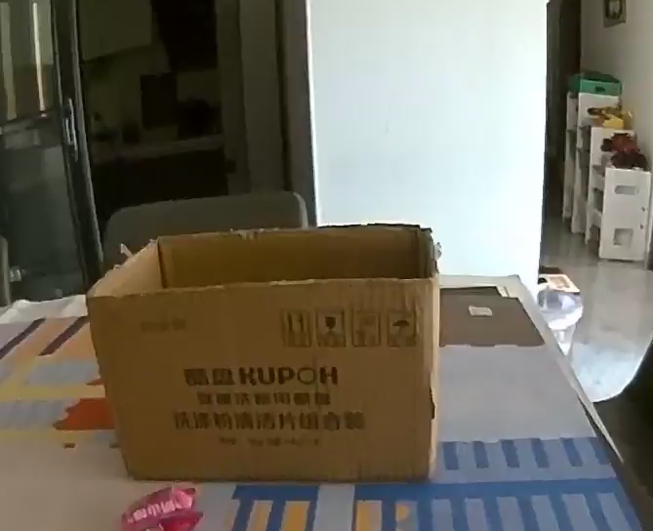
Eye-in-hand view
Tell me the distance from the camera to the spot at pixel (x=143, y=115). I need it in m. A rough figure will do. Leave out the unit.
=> 3.2
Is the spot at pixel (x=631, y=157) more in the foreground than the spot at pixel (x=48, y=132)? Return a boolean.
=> false
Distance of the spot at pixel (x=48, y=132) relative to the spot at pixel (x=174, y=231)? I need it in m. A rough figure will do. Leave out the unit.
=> 1.1
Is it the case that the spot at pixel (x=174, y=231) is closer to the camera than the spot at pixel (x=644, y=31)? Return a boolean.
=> true
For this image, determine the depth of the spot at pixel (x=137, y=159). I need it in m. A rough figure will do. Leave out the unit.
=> 3.3
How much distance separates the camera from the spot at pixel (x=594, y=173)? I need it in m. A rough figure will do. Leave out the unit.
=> 3.6
